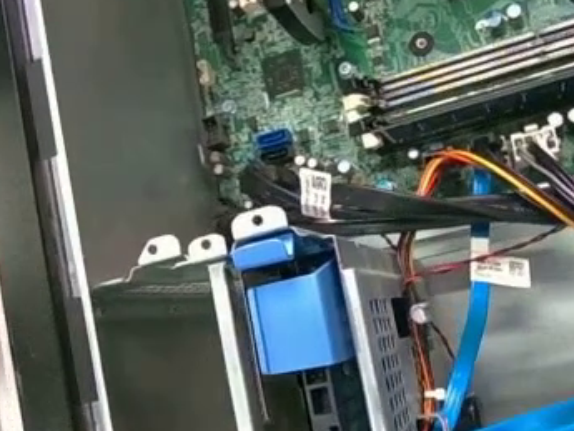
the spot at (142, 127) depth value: 288 mm
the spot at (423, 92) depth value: 320 mm
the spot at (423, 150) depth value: 315 mm
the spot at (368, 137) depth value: 310 mm
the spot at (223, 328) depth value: 199 mm
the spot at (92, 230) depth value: 218 mm
